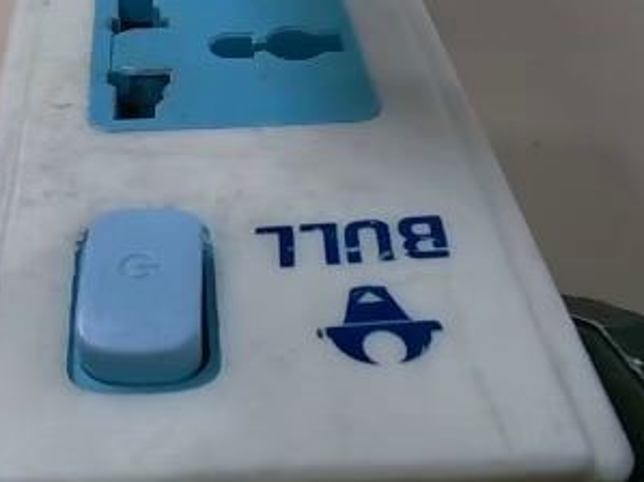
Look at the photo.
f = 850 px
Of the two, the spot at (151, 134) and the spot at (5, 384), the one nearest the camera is the spot at (5, 384).
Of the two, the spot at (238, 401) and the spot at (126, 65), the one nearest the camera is the spot at (238, 401).
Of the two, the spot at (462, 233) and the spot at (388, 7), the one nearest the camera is the spot at (462, 233).
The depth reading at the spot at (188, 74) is 0.097 metres.
